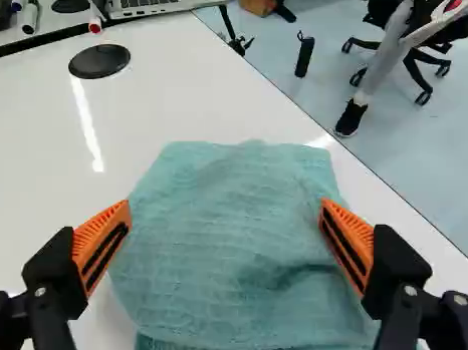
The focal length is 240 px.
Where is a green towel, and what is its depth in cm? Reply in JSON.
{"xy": [234, 244], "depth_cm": 14.8}
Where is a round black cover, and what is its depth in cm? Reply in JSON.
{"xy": [99, 61], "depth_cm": 35.9}
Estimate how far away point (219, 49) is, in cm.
38.0
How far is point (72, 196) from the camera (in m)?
0.231
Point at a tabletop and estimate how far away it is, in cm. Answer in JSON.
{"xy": [1, 152], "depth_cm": 26.3}
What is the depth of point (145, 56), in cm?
37.1
